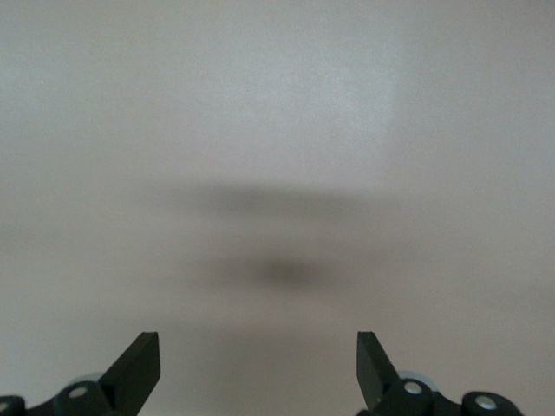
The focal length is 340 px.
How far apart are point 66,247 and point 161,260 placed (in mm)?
119

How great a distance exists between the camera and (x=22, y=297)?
1.382 feet

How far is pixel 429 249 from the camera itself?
38.4 cm

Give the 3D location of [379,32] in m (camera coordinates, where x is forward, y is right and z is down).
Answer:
(0.341, 0.101, -0.183)

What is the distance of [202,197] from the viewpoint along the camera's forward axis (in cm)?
38.5

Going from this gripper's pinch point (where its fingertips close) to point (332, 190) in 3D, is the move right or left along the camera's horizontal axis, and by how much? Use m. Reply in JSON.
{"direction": "right", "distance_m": 0.069}

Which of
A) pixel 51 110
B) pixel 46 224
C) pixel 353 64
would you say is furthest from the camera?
pixel 46 224

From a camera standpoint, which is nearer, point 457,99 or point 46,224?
point 457,99

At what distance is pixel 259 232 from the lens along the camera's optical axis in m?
0.389

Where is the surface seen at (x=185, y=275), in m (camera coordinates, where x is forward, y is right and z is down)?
(0.405, -0.115, 0.076)

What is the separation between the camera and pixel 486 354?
40.6cm

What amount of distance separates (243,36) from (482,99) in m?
0.259

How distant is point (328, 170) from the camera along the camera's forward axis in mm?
371

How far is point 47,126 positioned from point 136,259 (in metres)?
0.180

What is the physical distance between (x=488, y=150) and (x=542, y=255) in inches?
5.46

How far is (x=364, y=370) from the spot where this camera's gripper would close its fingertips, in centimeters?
5.3

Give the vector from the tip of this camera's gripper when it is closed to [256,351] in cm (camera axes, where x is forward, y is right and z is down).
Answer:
(25.6, -2.0, 11.3)

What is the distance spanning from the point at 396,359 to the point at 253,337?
17.9cm

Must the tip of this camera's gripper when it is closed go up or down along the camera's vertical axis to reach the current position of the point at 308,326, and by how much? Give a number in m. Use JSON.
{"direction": "down", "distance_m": 0.078}

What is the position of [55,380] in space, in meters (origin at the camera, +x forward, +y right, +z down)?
(0.443, -0.298, 0.224)

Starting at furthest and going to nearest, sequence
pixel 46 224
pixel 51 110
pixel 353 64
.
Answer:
pixel 46 224, pixel 51 110, pixel 353 64

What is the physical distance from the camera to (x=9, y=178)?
39.1 centimetres

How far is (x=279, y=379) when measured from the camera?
427mm

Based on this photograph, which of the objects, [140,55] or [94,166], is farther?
[94,166]

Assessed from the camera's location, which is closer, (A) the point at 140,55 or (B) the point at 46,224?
(A) the point at 140,55

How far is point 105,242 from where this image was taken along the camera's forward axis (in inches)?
15.80

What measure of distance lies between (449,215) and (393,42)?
0.640ft
